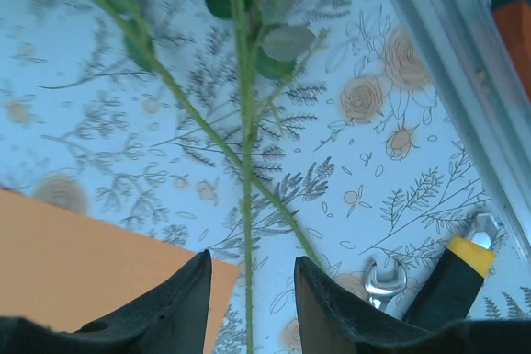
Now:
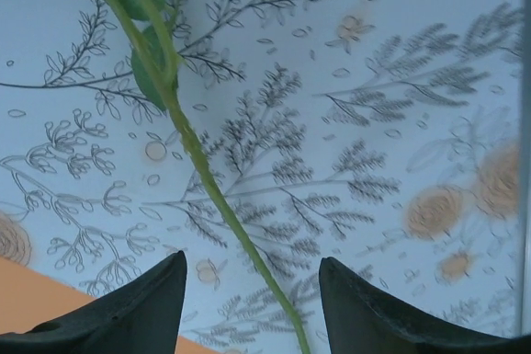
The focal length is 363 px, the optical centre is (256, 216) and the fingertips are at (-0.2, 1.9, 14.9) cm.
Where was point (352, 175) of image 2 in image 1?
[287, 87]
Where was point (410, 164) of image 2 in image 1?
[327, 66]
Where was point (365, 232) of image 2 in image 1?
[313, 129]
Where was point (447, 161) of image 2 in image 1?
[354, 56]
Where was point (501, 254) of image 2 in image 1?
[436, 121]
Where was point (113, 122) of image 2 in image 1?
[122, 93]
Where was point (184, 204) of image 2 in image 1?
[178, 140]
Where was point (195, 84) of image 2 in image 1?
[165, 53]
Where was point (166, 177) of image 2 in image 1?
[162, 123]
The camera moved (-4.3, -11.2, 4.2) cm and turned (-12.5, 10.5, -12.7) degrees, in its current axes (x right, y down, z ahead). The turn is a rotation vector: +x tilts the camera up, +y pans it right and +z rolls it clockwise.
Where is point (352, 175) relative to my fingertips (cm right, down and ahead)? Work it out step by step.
In image 1: (287, 87)
Lens distortion: small
With the camera's turn undone = (287, 87) rotated by (12.5, -10.5, 12.7) degrees = (260, -6)
Parallax in y = -6 - 175 = -181 px
Pixels from centre = -6 - 216 = -222 px
Depth = (focal length · move down - pixels from centre · move ahead) / parallax = (363 · (-11.2) - (-222) · 4.2) / (-181) = (-4065.6 - (-932.4)) / (-181) = -3133.2 / (-181) = 17.3 cm
Right of the camera = (x - centre x) · depth / focal length = (352 - 256) · 17.3 / 363 = 4.6 cm
Down from the camera = (y - centre y) · depth / focal length = (175 - 216) · 17.3 / 363 = -2.0 cm
Offset = (right, down, depth) - fingertips = (4.6, -2.0, 17.3) - (-0.2, 1.9, 14.9) = (4.8, -3.9, 2.4) cm
Would the fingertips close on that exact spot? no
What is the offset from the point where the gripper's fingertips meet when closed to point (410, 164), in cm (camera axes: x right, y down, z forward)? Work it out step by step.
In image 1: (327, 66)
Lens distortion: small
With the camera's turn undone = (327, 66) rotated by (12.5, -10.5, 12.7) degrees = (307, -16)
Parallax in y = -16 - 164 = -180 px
Pixels from centre = -16 - 216 = -232 px
Depth = (focal length · move down - pixels from centre · move ahead) / parallax = (363 · (-11.2) - (-232) · 4.2) / (-180) = (-4065.6 - (-974.4)) / (-180) = -3091.2 / (-180) = 17.2 cm
Right of the camera = (x - centre x) · depth / focal length = (410 - 256) · 17.2 / 363 = 7.3 cm
Down from the camera = (y - centre y) · depth / focal length = (164 - 216) · 17.2 / 363 = -2.5 cm
Offset = (right, down, depth) - fingertips = (7.3, -2.5, 17.2) - (-0.2, 1.9, 14.9) = (7.5, -4.4, 2.3) cm
Would the fingertips close on that exact spot? no
